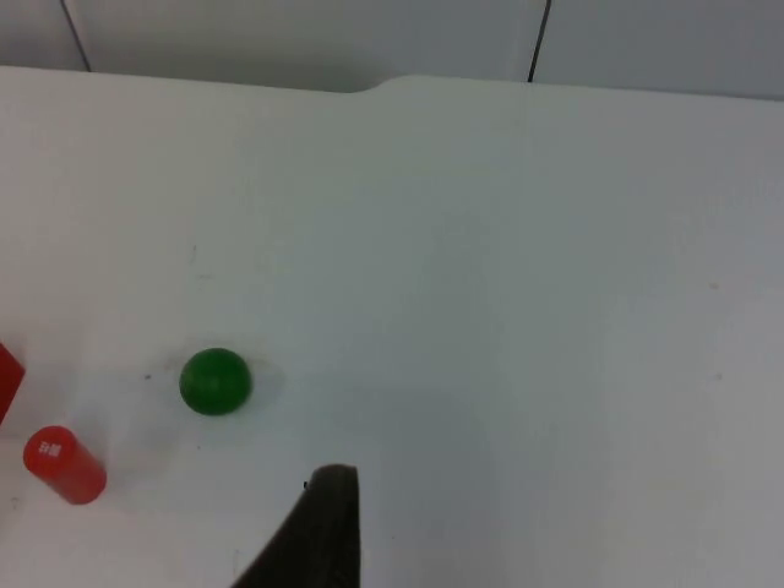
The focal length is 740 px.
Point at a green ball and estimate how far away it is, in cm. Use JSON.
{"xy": [214, 381], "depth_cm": 46.3}
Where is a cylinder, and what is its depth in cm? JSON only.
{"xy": [65, 463], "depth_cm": 41.0}
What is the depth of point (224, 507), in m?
0.458
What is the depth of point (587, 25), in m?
0.600
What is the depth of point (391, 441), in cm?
48.2
